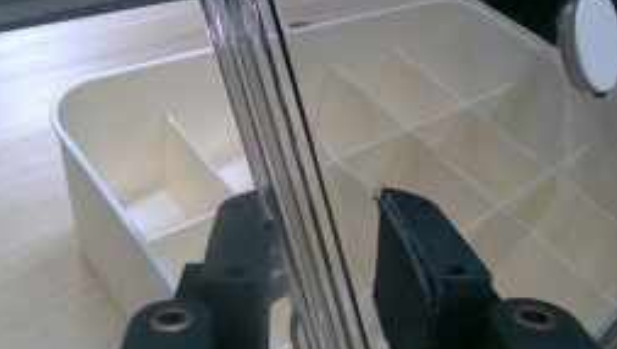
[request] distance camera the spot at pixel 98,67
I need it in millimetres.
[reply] Looks like 341 mm.
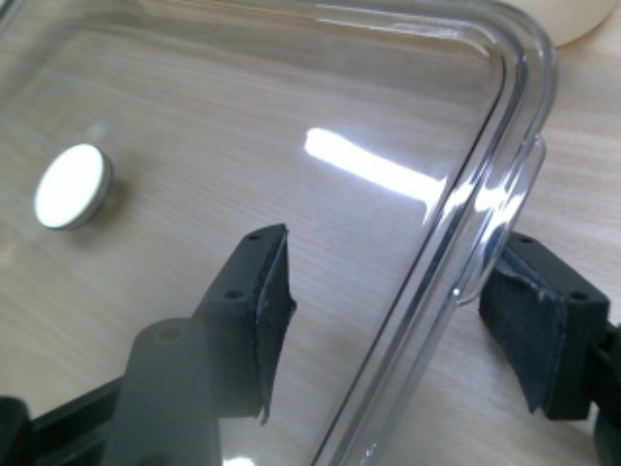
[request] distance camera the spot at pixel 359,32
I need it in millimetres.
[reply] Looks like 167 mm.
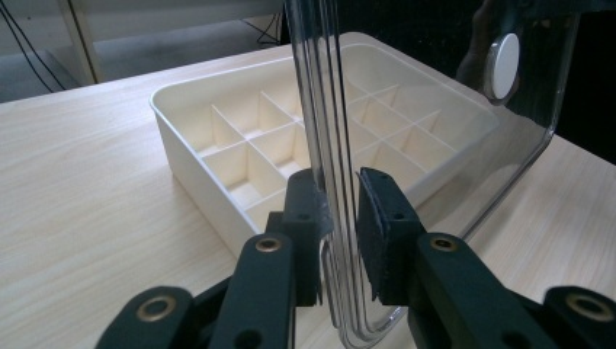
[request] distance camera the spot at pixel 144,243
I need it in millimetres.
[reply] Looks like 245 mm.
